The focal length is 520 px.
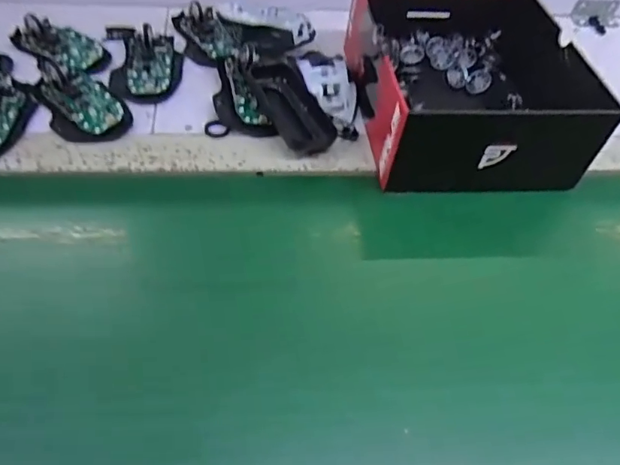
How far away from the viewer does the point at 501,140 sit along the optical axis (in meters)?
0.456

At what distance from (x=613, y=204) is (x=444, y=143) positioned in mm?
288

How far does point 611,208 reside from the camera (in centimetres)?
62.4

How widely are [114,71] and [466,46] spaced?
0.399 m

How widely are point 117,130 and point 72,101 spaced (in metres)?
0.053

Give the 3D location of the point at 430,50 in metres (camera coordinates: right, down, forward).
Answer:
(0.141, -0.213, 0.626)

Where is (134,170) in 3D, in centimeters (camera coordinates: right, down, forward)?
(-16.1, -5.7, 46.7)

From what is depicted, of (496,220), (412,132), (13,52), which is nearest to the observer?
(412,132)

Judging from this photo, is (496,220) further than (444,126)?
Yes

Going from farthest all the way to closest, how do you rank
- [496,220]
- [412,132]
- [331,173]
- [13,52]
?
1. [496,220]
2. [13,52]
3. [331,173]
4. [412,132]

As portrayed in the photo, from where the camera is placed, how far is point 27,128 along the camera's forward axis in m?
0.487

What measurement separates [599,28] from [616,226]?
27.3 centimetres

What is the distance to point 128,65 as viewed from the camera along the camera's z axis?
556mm

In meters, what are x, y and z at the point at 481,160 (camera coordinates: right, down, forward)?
(0.148, -0.063, 0.467)

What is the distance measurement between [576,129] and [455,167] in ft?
0.324

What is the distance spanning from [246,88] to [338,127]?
10.1 centimetres

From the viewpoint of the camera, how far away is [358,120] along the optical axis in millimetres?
550

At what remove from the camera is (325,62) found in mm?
550

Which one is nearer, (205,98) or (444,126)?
(444,126)

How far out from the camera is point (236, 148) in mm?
501

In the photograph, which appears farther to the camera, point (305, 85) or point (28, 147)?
point (305, 85)

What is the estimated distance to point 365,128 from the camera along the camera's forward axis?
1.763 ft

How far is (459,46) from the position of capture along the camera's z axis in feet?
2.033
